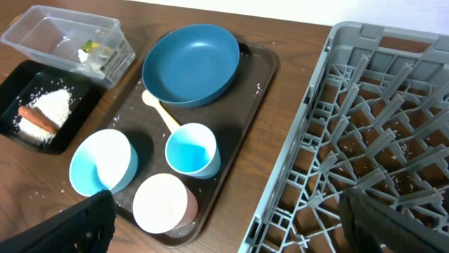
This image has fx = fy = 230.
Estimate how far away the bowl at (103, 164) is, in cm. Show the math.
True size: about 12.3 cm
Edge pixels: (70, 166), (136, 157)
Size in the image = sqrt((136 - 70)^2 + (166 - 157)^2) = 67 px
Depth = focal length * true size / size in the image = 230 * 12.3 / 67 = 42.2 cm
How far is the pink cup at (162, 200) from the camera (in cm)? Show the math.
True size: about 7.5 cm
Edge pixels: (154, 176), (172, 228)
Size in the image = sqrt((172 - 154)^2 + (228 - 176)^2) = 55 px
Depth = focal length * true size / size in the image = 230 * 7.5 / 55 = 31.4 cm
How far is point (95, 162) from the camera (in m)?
0.443
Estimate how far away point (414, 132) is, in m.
0.336
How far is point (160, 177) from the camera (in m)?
0.319
